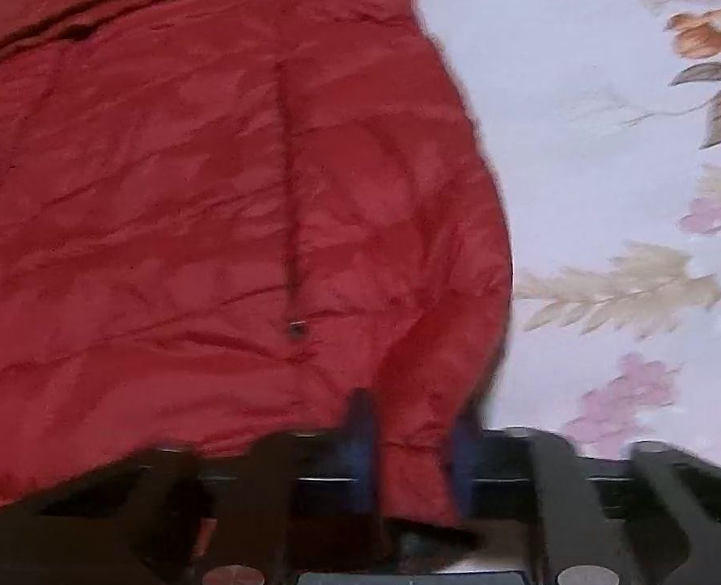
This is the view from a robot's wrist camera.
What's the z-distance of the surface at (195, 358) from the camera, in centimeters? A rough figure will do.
Roughly 19 centimeters
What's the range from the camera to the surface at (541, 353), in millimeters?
Roughly 174 millimeters
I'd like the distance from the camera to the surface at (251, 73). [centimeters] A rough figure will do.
Roughly 28 centimeters
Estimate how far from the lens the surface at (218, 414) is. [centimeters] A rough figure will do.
Roughly 18 centimeters
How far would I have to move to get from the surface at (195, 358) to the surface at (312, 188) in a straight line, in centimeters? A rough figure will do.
Roughly 8 centimeters
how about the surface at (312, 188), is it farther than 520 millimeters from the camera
No
